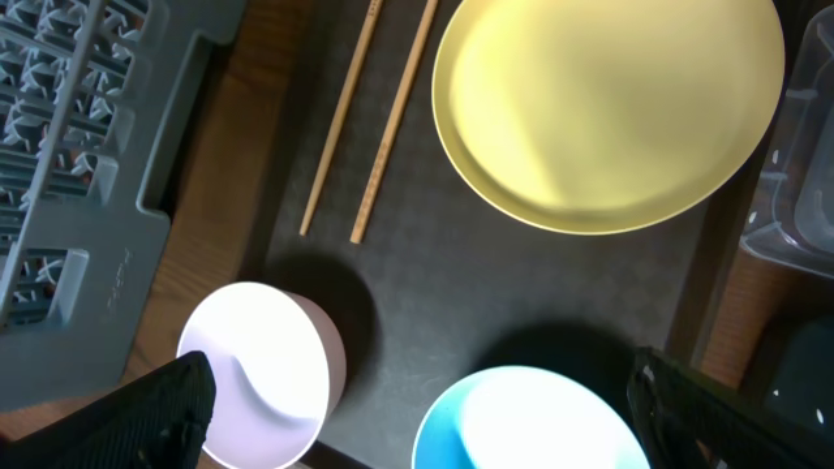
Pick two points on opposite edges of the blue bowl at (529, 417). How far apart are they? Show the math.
Real span: about 10.2 cm
Opposite edges: (424, 416), (620, 416)
Apparent span = 620 - 424 = 196 px
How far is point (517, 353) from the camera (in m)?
0.262
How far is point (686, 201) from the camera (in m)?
0.225
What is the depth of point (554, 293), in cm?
25.7
